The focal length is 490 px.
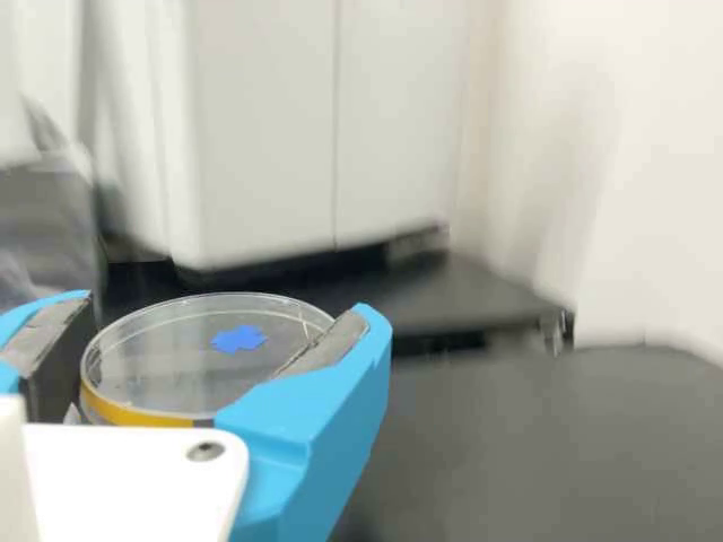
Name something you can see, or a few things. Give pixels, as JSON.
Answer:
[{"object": "clear dish", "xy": [170, 375]}]

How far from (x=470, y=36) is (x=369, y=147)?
0.204m

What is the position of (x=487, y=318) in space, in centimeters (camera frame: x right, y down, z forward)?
(8.9, 3.6, 36.2)

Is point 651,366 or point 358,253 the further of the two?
point 358,253

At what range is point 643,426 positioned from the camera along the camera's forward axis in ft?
0.717

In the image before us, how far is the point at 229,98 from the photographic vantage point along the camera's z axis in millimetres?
332

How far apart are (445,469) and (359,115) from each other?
0.309 m

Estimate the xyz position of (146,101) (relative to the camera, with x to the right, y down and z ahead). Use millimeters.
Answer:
(-154, -119, 348)

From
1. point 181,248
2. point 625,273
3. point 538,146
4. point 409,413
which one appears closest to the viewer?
point 409,413

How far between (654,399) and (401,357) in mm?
154

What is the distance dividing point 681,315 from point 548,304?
0.095m

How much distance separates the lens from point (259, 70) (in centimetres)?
34.1

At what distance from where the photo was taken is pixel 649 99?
0.381 meters

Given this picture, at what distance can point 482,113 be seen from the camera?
1.788 ft

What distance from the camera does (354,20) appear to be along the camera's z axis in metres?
0.387

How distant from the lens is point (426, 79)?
46.5cm

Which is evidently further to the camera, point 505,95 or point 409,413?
point 505,95

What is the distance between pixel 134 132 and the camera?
1.210 ft
